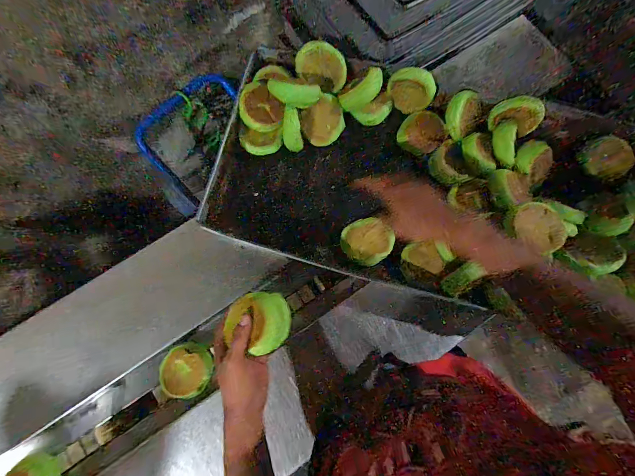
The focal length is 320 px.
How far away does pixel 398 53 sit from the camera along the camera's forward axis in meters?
0.584

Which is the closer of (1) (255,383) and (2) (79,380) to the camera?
(1) (255,383)

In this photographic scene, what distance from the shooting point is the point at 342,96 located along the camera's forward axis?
1.971 ft

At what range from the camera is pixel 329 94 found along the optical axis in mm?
596

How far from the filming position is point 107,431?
0.539 m

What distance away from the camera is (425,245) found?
54.8cm

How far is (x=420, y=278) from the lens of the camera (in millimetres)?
537

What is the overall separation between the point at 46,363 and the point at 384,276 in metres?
0.580

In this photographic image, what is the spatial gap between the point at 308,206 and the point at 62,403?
1.777 feet

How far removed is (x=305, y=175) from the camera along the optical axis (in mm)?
610

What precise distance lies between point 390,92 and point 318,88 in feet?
0.445

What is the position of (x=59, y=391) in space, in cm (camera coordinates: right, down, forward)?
(-43.7, 26.1, 54.4)

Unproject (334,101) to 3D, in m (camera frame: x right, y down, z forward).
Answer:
(0.032, -0.256, 0.601)

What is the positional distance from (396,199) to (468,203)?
12.2 centimetres

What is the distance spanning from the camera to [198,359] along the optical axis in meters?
0.567

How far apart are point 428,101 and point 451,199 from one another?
19.1 cm

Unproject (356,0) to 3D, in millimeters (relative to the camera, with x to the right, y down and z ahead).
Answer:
(69, -415, 561)

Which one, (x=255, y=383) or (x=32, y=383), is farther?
(x=32, y=383)

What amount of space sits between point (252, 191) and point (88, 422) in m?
0.484

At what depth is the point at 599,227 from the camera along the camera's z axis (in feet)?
1.404
